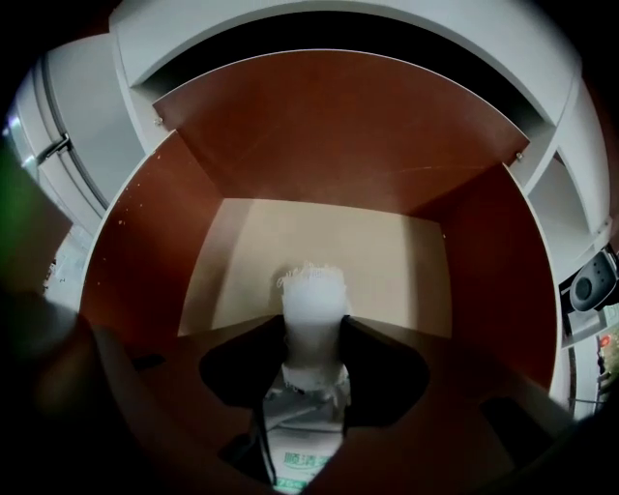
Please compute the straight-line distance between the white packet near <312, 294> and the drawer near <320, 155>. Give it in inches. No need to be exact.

4in

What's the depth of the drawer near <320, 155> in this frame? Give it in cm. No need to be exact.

10cm

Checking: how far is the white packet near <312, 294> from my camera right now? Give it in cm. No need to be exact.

9cm

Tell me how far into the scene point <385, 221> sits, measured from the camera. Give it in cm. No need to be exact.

15cm

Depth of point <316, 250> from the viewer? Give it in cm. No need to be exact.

14cm

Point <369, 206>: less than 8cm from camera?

No

